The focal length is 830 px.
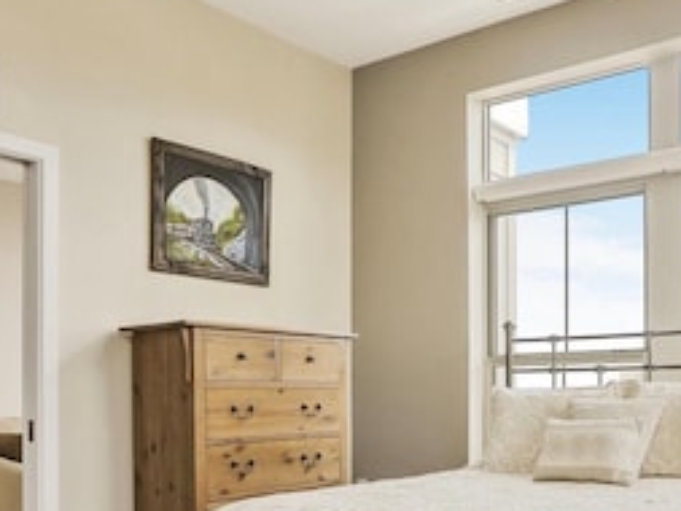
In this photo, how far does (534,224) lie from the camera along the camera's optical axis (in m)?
4.61

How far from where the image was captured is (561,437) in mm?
2920

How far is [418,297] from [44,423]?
212 cm

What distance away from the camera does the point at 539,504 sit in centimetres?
225

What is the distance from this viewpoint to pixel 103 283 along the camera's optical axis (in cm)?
388

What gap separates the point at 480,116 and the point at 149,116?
181cm

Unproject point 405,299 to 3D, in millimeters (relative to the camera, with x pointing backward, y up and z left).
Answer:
(-4850, -271, -393)

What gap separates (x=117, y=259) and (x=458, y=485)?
198cm

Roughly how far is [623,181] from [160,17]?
2386mm

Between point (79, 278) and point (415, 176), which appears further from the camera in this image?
point (415, 176)

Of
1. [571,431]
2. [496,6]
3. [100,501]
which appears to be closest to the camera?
[571,431]

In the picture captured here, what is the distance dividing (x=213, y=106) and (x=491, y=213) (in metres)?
1.58

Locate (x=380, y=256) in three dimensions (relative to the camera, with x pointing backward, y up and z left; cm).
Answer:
(-501, -2, -26)

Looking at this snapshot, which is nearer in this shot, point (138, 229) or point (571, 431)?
point (571, 431)

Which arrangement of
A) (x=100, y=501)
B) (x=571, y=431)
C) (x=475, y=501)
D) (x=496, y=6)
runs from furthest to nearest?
(x=496, y=6), (x=100, y=501), (x=571, y=431), (x=475, y=501)

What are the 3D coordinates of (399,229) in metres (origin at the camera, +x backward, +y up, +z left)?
(-4.93, 0.13, -0.37)

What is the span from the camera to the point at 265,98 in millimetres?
4737

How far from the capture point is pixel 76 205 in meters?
3.84

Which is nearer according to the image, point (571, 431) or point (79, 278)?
point (571, 431)

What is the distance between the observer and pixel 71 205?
383cm

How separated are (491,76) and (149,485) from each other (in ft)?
9.06

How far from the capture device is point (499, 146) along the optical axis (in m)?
4.79

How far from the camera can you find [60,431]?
3.62m
